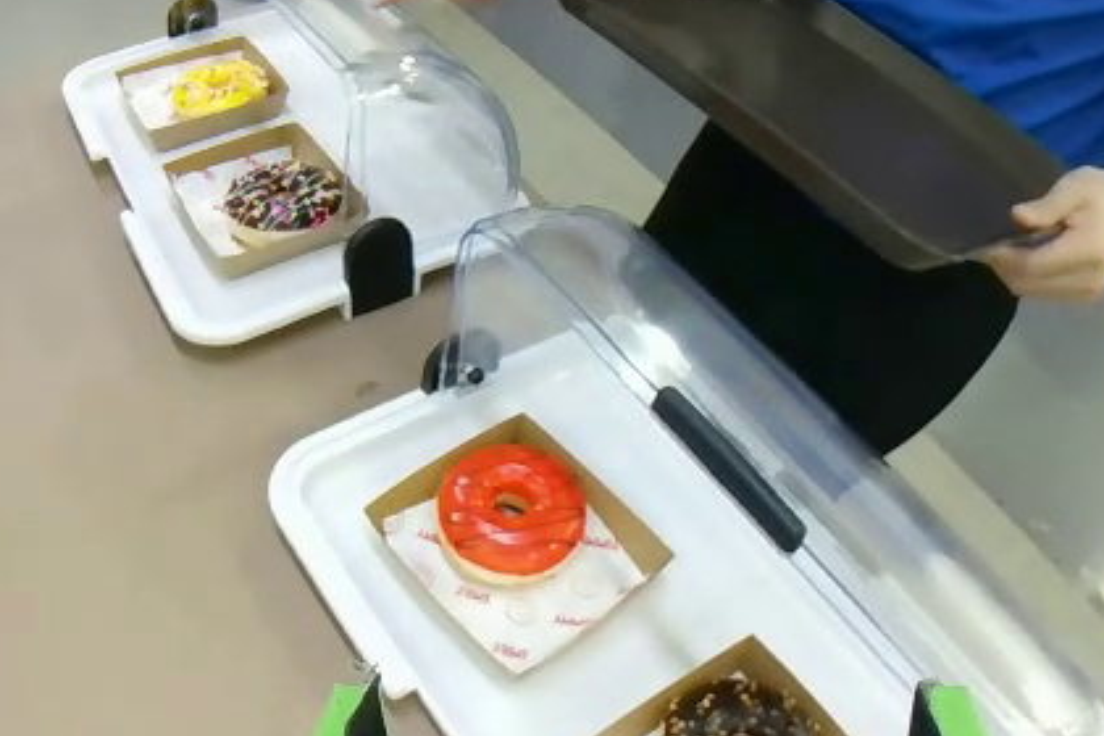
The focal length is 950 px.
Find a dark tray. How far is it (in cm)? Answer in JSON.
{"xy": [776, 40], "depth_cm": 68.5}
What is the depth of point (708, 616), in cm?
57.5
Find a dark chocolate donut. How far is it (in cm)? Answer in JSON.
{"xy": [729, 713], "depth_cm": 50.9}
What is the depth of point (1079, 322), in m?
2.451
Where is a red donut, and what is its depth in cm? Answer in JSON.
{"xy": [508, 503], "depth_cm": 57.0}
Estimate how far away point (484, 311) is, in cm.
56.8
